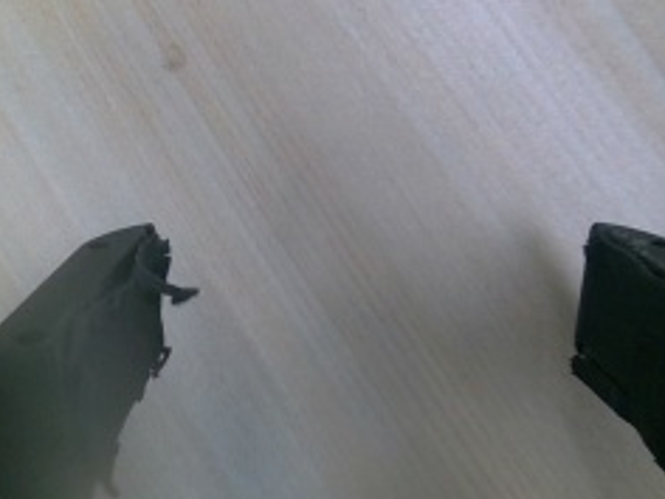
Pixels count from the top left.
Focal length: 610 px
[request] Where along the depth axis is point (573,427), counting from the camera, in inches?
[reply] 5.0 inches.
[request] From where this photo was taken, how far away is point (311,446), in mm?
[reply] 136 millimeters or so.
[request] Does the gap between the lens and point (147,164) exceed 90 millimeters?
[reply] yes
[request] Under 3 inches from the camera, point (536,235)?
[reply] no
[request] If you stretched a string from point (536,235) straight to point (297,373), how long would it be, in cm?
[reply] Around 5.9 centimeters, point to point.
